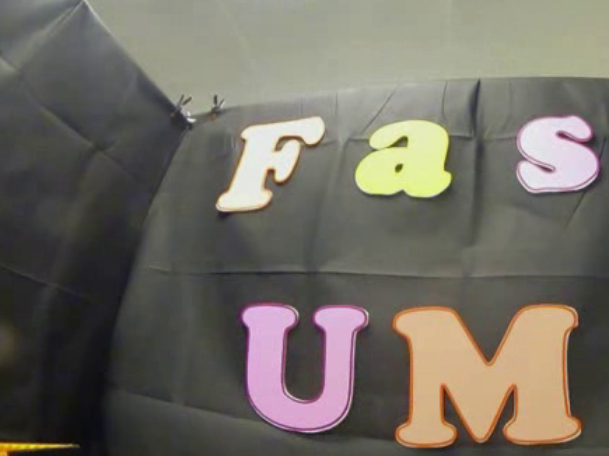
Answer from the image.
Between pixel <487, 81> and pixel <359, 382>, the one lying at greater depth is pixel <487, 81>.
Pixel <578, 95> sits 102.2 centimeters from the camera.
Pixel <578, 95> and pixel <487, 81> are 25.3 centimeters apart.
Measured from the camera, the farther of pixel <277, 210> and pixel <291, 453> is pixel <277, 210>.
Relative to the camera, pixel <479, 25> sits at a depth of 210.2 centimeters.
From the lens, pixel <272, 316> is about 101.1 centimeters away.
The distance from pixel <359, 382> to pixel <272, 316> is 26.3 centimeters.
